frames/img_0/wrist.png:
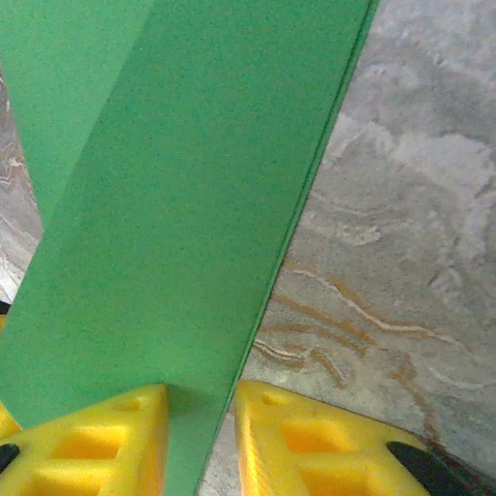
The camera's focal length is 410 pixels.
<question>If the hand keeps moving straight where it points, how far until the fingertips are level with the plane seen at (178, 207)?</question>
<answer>1.3 cm</answer>
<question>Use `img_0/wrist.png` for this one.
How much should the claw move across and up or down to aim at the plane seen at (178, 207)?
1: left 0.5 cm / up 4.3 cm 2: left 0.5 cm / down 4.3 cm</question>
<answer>1: left 0.5 cm / up 4.3 cm</answer>
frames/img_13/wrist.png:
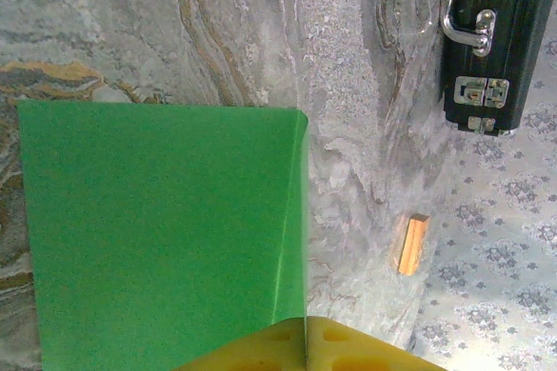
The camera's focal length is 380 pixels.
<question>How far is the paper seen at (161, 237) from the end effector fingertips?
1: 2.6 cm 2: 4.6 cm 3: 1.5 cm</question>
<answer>2: 4.6 cm</answer>
